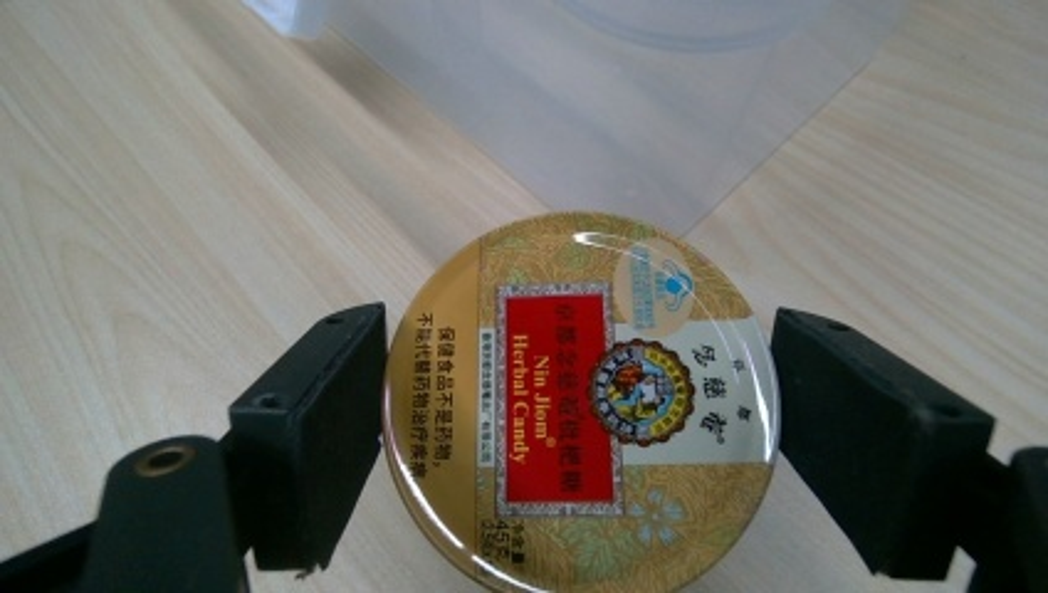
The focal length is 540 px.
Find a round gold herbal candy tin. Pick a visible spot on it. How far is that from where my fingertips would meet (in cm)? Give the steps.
Where the fingertips would meet: pixel (565, 337), depth ≈ 11.2 cm
Round gold herbal candy tin: pixel (584, 391), depth ≈ 8.6 cm
Ahead = object depth − fingertip depth = 8.6 − 11.2 = -2.6 cm
Right of the fingertips ≈ 0.1 cm
Down from the fingertips ≈ 0.7 cm
Distance = √(ahead² + right² + down²) = √((-2.6)² + 0.1² + 0.7²) = 2.7 cm
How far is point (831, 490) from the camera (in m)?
0.08
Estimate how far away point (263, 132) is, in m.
0.22
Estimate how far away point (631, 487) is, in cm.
8.1
